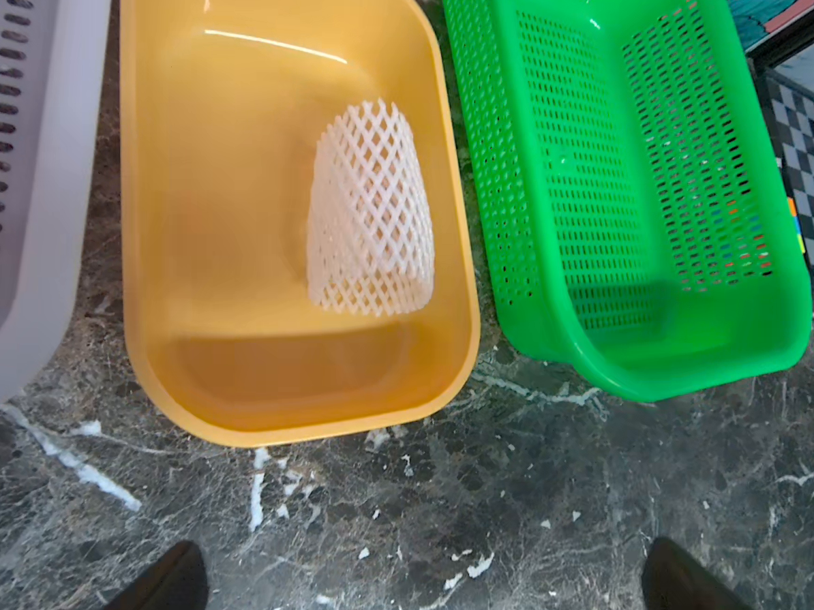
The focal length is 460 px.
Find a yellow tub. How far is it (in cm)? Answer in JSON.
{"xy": [269, 33], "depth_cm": 28.8}
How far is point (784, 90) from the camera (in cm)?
56.3
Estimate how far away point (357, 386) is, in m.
0.272
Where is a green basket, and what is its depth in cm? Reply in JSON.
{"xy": [646, 254], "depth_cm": 42.3}
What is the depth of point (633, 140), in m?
0.448
